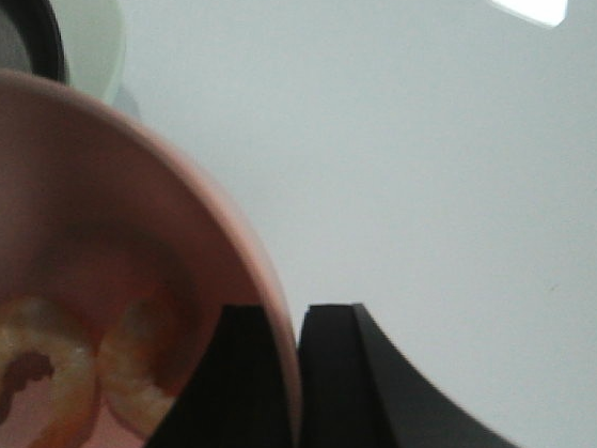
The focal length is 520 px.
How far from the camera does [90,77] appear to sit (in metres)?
0.267

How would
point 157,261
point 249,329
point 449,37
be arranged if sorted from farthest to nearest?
1. point 449,37
2. point 157,261
3. point 249,329

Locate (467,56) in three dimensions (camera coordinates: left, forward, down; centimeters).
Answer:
(-13.3, 41.6, -13.2)

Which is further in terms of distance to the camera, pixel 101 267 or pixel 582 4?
pixel 582 4

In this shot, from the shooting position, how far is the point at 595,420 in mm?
381

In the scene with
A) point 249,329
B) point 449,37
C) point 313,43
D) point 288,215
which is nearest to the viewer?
point 249,329

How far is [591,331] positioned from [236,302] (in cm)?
34.1

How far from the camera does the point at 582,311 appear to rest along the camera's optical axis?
39.8cm

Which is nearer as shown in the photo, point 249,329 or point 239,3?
point 249,329

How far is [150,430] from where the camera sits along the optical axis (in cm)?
15.5

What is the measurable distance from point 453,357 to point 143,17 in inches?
12.04

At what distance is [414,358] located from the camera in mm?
352

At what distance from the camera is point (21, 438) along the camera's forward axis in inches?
6.26

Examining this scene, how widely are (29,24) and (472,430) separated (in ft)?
0.876

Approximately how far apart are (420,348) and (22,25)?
0.299 metres

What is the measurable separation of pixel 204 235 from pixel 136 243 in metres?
0.022

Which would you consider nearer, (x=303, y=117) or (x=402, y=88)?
(x=303, y=117)

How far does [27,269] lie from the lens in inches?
6.21

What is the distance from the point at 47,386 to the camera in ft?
0.524

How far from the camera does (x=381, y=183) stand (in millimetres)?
371

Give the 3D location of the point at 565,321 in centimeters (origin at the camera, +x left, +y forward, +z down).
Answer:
(-19.2, 39.2, 7.0)

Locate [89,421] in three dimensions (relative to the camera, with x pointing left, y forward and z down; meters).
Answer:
(0.062, 0.157, 0.058)

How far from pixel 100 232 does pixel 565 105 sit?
0.406 meters
